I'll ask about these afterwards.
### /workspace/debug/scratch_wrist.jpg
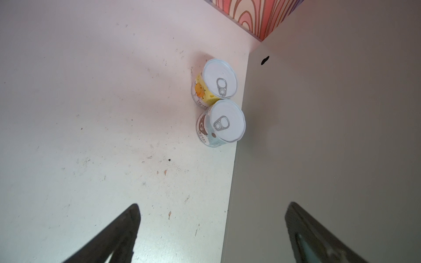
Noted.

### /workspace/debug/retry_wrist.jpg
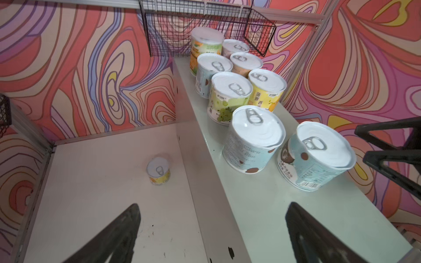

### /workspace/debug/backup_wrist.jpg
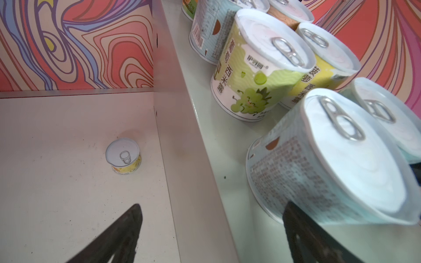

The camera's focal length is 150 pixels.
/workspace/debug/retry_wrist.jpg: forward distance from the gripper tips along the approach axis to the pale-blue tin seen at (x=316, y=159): 8.3 centimeters.
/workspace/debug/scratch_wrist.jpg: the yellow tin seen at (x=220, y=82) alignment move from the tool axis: Right: 1.8 centimeters / up: 3.7 centimeters.
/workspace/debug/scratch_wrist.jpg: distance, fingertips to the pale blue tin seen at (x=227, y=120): 17.9 centimeters.
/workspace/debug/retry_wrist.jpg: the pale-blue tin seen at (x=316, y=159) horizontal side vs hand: Right.
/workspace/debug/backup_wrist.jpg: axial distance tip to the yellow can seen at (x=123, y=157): 24.0 centimeters.
